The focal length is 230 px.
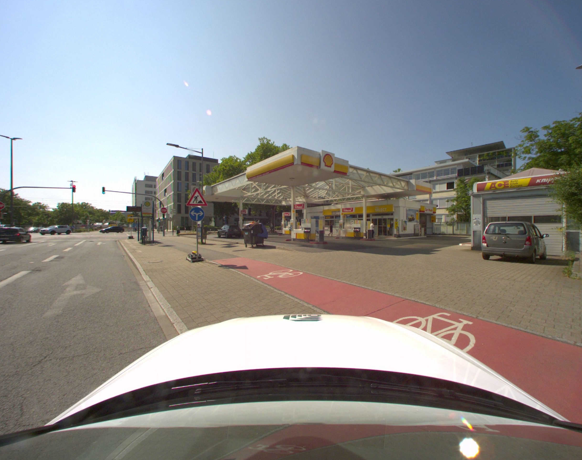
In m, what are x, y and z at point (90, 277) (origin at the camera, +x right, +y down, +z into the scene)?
(-6.21, 1.44, 7.49)

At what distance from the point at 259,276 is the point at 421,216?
108ft

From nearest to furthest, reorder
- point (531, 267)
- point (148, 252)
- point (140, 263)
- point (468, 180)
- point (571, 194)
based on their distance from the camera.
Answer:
point (571, 194), point (531, 267), point (140, 263), point (148, 252), point (468, 180)

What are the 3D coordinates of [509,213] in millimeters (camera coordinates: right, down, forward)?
(11922, -870, 12247)

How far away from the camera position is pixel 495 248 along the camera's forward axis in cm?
923

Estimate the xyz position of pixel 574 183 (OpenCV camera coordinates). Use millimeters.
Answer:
(7888, -1280, 6156)

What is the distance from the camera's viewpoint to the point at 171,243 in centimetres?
2030

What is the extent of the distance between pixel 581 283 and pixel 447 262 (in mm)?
3354

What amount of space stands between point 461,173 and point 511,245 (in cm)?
3363

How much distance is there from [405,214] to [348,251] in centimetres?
1781

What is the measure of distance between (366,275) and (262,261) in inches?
174

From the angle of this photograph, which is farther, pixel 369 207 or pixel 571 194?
pixel 369 207

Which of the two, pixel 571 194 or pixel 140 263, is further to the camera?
pixel 140 263

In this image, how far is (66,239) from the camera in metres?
29.3

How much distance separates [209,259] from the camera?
33.0 ft

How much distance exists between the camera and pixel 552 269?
7.02 meters

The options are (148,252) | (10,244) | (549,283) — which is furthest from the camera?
(10,244)

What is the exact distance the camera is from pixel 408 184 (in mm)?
23388

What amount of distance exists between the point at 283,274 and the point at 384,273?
2902 mm

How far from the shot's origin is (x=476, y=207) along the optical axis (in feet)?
43.9

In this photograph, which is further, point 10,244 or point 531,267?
point 10,244

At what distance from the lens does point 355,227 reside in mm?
23667

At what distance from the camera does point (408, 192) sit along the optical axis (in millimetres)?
25045
